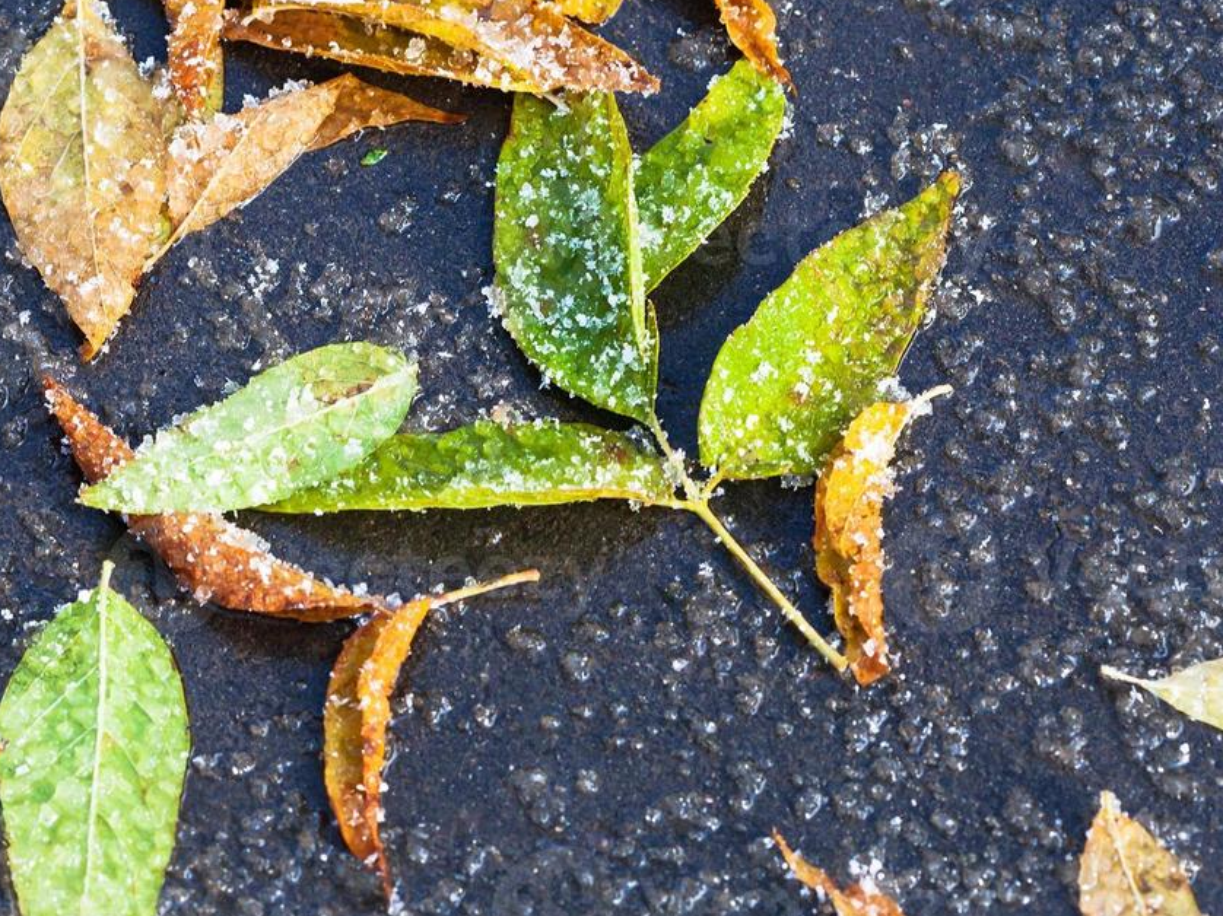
**Question:** How long is it, the small orange leaf fragment at 206,536?
**Answer:** Roughly 4.9 cm.

**Question:** Between the small orange leaf fragment at 206,536 and the dark green leaf with frost at 494,471, how far is it?
**Answer:** Close to 3.9 cm.

**Question:** The small orange leaf fragment at 206,536 is how far from the camera?
**Answer:** About 38.4 cm.

